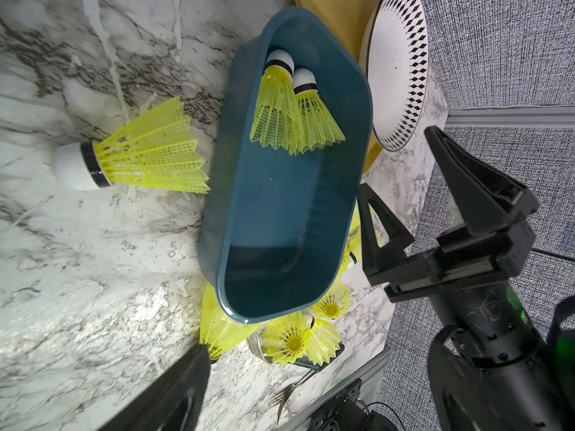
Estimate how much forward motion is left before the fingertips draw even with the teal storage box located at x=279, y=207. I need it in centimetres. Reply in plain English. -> 20.1 cm in the pointing direction.
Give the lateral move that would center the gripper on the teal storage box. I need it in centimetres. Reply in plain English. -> About 4.0 cm to the left.
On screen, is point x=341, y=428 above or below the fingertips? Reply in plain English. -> In the image, point x=341, y=428 is below the fingertips.
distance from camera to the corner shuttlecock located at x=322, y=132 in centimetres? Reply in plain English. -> Around 24.5 cm.
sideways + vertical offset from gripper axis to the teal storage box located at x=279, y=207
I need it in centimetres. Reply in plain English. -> You'd move 4.0 cm to the left and 3.0 cm down.
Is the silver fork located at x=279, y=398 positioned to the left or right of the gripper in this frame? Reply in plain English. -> left
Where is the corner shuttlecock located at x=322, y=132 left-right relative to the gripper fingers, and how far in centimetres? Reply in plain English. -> From here, 0.9 cm to the right.
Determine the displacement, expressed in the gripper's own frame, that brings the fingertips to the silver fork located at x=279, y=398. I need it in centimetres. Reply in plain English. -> The TCP reaches the silver fork located at x=279, y=398 after a tool-frame translation of 5.5 cm to the left, 32.5 cm down and 16.1 cm forward.
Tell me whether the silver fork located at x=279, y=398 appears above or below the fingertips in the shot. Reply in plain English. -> In the shot, the silver fork located at x=279, y=398 is below the fingertips.
